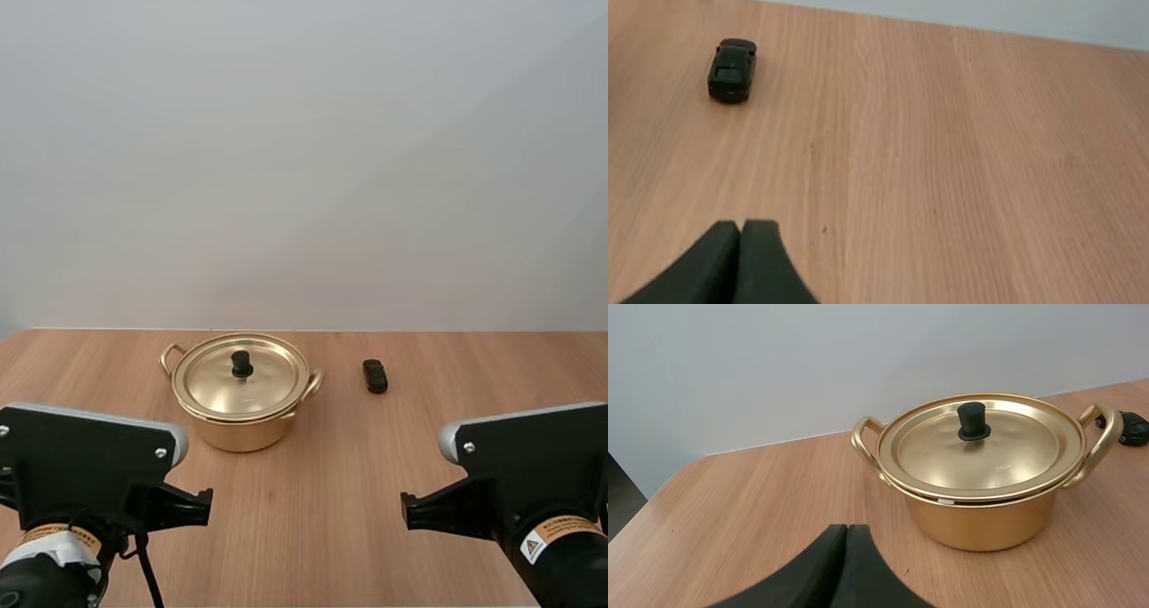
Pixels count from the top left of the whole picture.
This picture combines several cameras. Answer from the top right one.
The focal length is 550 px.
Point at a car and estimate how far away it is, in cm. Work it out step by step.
Location: (730, 68)
Opposite edges: (711, 66), (753, 74)
Apparent size = √((753 − 711)² + (74 − 66)²) = 43 px
Physical size ≈ 2.7 cm
Depth = focal length × physical size / apparent size = 550 × 2.7 / 43 = 34.5 cm
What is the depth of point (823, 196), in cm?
30.2
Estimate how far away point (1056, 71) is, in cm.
44.0
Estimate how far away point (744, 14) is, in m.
0.462
